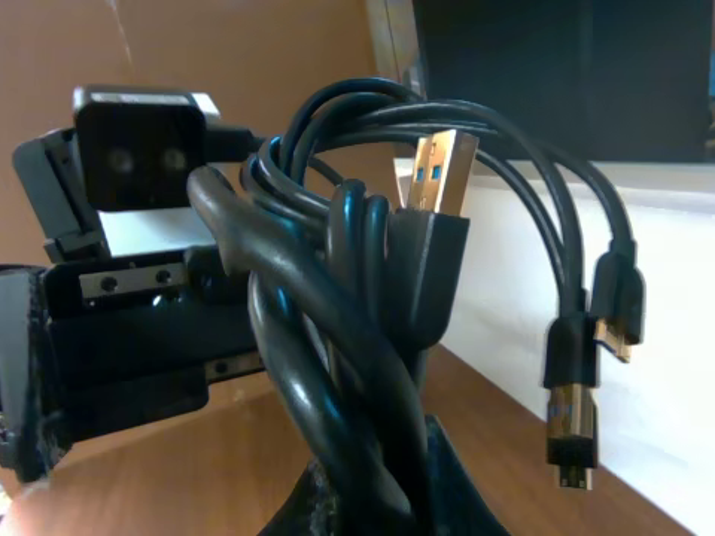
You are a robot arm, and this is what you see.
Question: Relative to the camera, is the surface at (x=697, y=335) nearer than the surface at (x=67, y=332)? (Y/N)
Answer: N

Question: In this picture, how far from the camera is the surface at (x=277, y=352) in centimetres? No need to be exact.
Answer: 8

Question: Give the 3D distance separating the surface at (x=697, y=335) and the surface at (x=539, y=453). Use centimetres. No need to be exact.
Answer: 32

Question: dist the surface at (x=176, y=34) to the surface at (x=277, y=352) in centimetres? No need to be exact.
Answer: 86

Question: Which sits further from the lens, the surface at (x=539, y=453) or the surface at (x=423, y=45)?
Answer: surface at (x=423, y=45)

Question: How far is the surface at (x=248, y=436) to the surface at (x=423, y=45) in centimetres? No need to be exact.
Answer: 79

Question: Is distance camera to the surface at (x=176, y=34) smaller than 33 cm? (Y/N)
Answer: N

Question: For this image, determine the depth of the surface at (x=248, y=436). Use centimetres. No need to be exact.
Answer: 87

